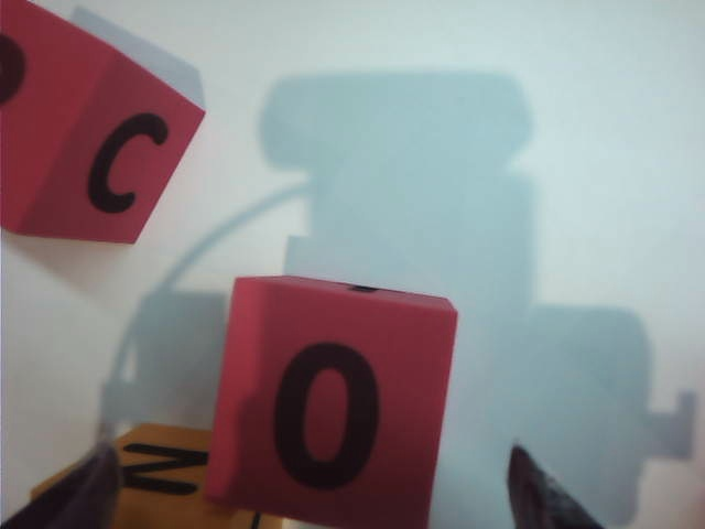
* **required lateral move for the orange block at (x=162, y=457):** left
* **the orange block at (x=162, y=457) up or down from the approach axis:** down
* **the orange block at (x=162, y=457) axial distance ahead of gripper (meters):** 0.026
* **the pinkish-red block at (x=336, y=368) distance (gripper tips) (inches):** 0.8
